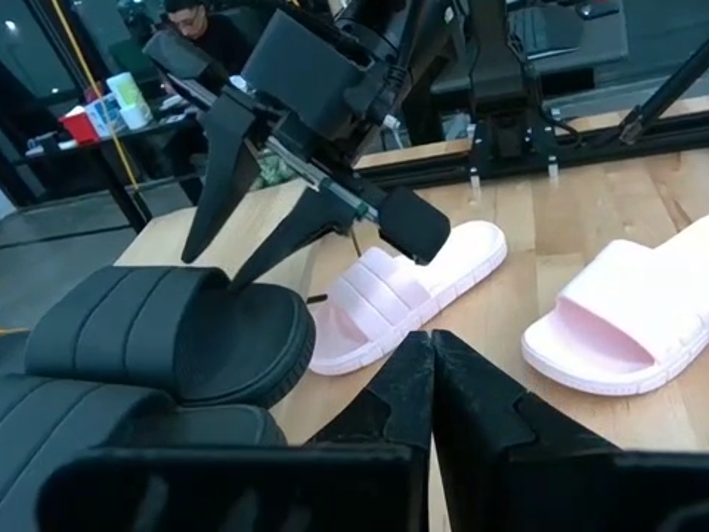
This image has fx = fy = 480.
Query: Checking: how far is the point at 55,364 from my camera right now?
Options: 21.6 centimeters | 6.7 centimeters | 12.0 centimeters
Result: 21.6 centimeters
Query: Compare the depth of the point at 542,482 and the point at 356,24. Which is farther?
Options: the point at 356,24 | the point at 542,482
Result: the point at 356,24
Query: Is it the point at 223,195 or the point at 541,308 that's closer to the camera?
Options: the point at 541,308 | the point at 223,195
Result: the point at 223,195
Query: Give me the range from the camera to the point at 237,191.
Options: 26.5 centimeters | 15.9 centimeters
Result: 26.5 centimeters
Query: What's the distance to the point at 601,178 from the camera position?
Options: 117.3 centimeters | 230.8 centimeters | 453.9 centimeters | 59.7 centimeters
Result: 59.7 centimeters
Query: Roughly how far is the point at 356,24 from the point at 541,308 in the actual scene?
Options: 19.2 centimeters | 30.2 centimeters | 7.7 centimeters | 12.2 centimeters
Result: 30.2 centimeters
